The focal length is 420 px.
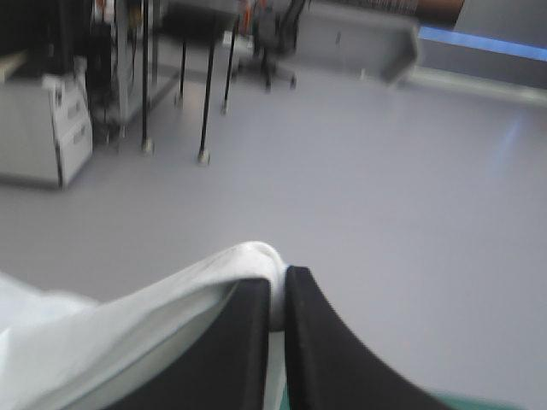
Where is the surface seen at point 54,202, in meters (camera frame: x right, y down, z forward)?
(-1.018, 0.077, 1.988)

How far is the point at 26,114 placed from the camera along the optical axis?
6.103ft

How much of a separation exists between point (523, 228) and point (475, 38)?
8.165 feet

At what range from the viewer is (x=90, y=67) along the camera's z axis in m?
2.326

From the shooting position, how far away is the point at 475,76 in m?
4.299

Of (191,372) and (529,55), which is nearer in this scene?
(191,372)

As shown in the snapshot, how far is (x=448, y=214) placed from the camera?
2.360 m

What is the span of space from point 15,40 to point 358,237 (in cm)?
170.5

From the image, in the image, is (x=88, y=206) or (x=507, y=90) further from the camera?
(x=507, y=90)

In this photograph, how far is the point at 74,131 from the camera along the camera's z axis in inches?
83.55

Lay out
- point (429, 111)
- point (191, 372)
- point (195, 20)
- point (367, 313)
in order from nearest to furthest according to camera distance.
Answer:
point (191, 372)
point (367, 313)
point (195, 20)
point (429, 111)

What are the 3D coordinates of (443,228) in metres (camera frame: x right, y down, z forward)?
(0.901, 0.227, 2.240)

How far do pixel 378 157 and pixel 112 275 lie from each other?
1.864 m

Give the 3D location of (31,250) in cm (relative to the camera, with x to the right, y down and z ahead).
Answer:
(-96.1, 26.1, 170.0)

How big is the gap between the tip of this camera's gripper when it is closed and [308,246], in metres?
1.849

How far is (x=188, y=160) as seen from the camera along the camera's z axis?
2.474 meters

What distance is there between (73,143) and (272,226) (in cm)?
108.2

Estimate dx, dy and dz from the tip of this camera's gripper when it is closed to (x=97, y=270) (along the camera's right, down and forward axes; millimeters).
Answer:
(-683, 299, 1533)

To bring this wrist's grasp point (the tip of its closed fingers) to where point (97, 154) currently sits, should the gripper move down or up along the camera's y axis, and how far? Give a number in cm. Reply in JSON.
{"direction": "up", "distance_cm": 20.9}

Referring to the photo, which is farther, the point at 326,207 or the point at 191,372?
the point at 326,207

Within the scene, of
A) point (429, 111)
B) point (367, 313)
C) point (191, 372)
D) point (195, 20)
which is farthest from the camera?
point (429, 111)

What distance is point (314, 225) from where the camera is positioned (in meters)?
2.092

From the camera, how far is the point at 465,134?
11.217 feet

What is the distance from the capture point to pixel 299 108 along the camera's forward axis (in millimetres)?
3399

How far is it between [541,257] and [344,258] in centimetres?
106.6

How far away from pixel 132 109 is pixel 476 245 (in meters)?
2.195

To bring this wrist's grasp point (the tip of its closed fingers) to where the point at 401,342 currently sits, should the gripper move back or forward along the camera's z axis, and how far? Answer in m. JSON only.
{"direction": "forward", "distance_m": 1.436}
